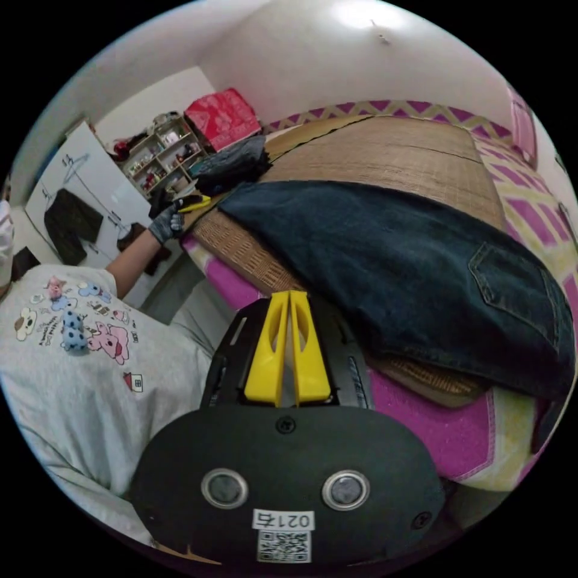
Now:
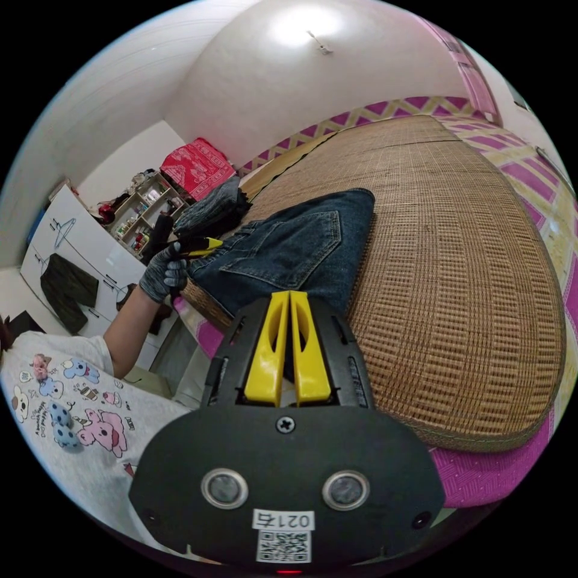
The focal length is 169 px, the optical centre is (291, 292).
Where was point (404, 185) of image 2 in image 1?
[408, 185]
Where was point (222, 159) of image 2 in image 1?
[249, 113]
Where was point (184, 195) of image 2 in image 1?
[203, 142]
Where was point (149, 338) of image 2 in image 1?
[143, 277]
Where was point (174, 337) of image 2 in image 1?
[170, 279]
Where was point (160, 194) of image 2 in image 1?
[179, 138]
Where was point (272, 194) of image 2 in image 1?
[293, 161]
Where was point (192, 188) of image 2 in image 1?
[213, 136]
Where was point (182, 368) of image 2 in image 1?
[172, 310]
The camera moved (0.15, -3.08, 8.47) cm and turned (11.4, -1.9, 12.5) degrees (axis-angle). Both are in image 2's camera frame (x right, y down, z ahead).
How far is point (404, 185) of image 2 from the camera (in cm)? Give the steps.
In image 1: (408, 185)
Lens distortion: too large to triangulate
Depth by eye ≈ 28.6 cm
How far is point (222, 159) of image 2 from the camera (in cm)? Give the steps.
In image 1: (249, 113)
Lens distortion: too large to triangulate
Depth by eye ≈ 248.7 cm
